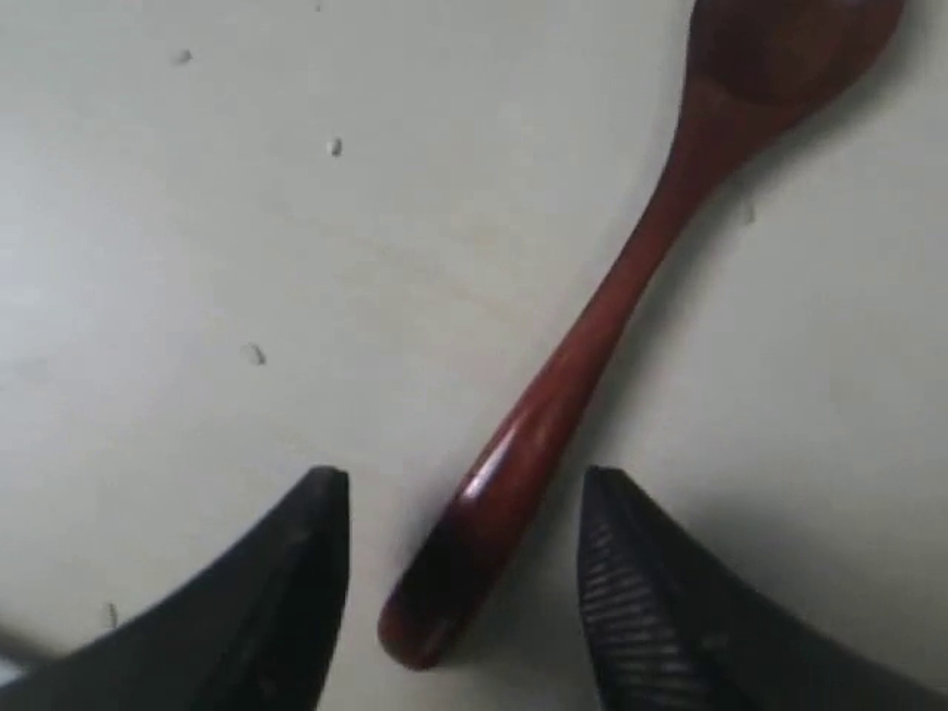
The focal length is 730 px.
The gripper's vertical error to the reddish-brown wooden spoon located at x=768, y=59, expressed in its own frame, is 0.070 m up.
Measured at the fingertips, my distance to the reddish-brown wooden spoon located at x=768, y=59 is 0.107 m.
